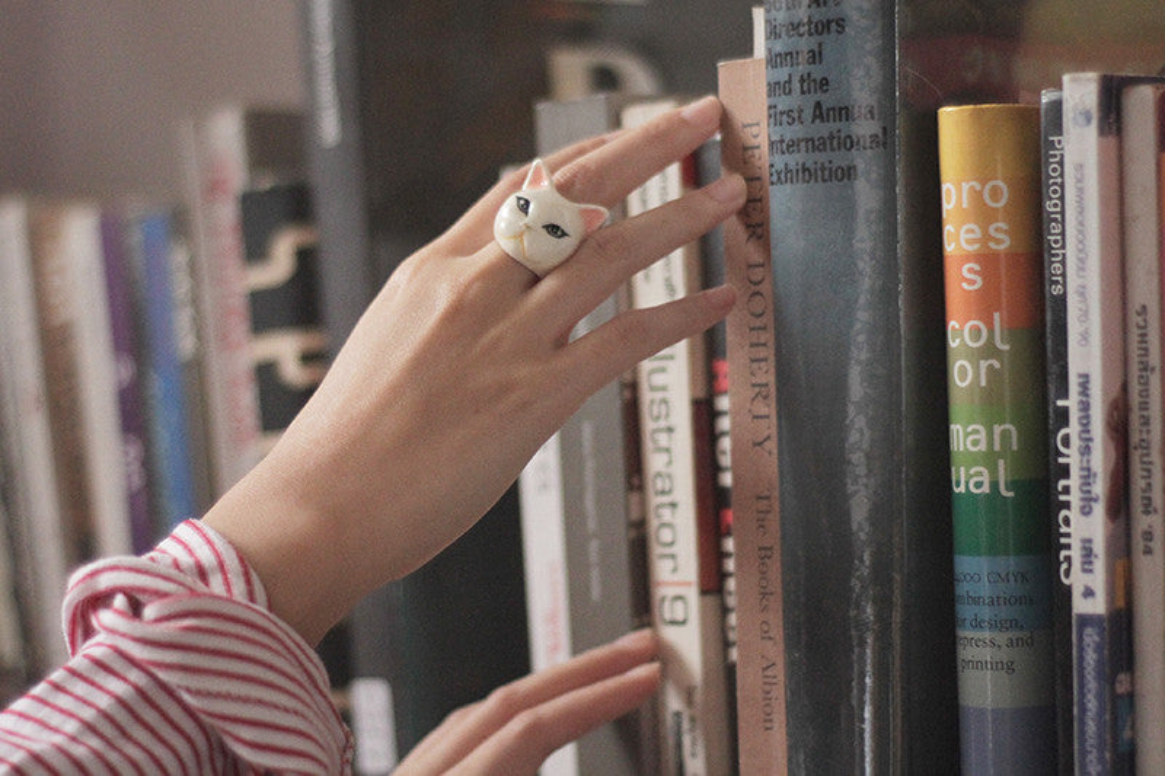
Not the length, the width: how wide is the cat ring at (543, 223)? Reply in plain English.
The width of the cat ring at (543, 223) is 29 millimeters.
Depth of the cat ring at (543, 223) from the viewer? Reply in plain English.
The camera's distance to the cat ring at (543, 223) comes out to 464 millimeters.
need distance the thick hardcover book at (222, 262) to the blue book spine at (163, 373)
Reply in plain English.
The vector from the thick hardcover book at (222, 262) to the blue book spine at (163, 373) has a length of 58 millimeters.
